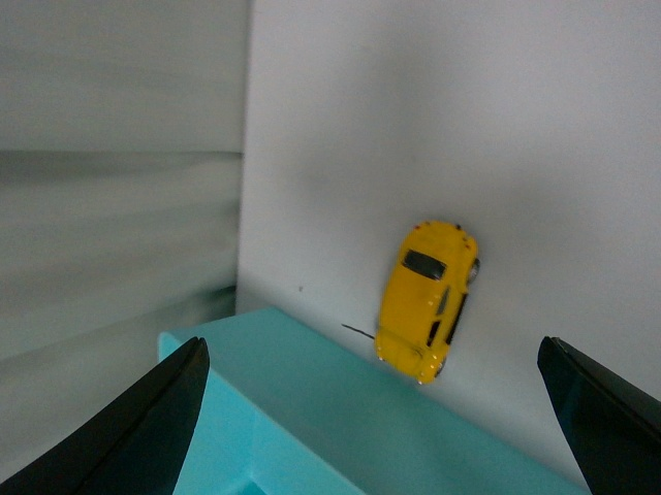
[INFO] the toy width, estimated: 4.9 cm
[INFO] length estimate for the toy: 10.3 cm
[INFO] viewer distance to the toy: 23.7 cm
